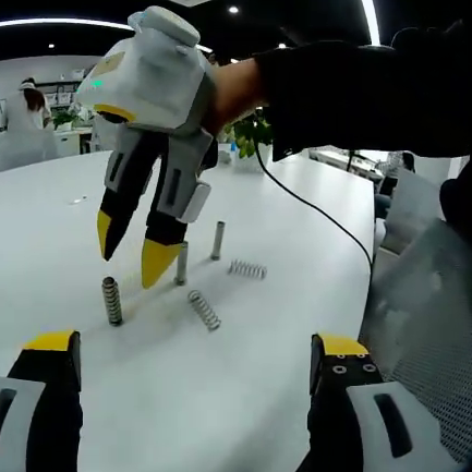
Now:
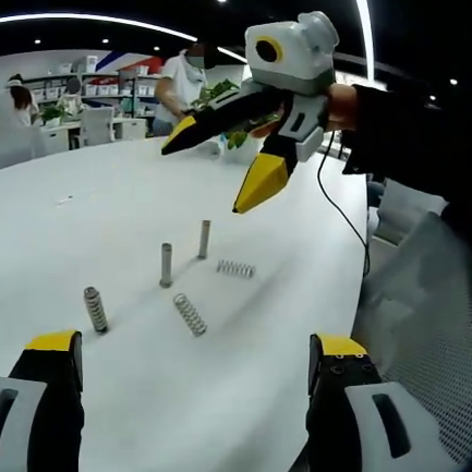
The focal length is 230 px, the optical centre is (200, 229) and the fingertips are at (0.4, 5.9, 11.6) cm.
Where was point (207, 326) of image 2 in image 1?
[221, 321]
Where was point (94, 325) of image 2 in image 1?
[108, 316]
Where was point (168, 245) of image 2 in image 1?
[184, 243]
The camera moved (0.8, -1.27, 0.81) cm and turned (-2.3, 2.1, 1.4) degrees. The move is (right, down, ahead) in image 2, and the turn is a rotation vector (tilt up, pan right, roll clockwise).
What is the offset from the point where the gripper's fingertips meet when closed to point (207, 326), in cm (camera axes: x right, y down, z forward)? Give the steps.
Same point in image 1: (221, 321)
Lens distortion: small
Without the rotation = (221, 321) rotated by (2.3, -2.1, -1.4) degrees = (214, 310)
Shift in y = 310 - 326 = -16 px
Pixels from centre = 310 - 229 = 81 px
Depth = (focal length * move down - pixels from centre * move ahead) / shift = (230 * (-1.27) - 81 * 0.81) / (-16) = (-292.1 - 65.61) / (-16) = -357.71 / (-16) = 22.4 cm
Right of the camera ≈ 0.7 cm
Down from the camera ≈ 10.1 cm
From the fingertips = (right, down, depth) - fingertips = (0.7, 10.1, 22.4) - (0.4, 5.9, 11.6) = (0.3, 4.2, 10.8) cm
Would the fingertips close on that exact spot? no
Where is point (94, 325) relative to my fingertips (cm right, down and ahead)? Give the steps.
Same point in image 1: (108, 316)
Lens distortion: too large to triangulate
Estimated depth ≈ 19.8 cm
Right of the camera ≈ -10.6 cm
Down from the camera ≈ 9.6 cm
From the fingertips = (right, down, depth) - fingertips = (-10.6, 9.6, 19.8) - (0.4, 5.9, 11.6) = (-11.0, 3.7, 8.2) cm
Would the fingertips close on that exact spot? no
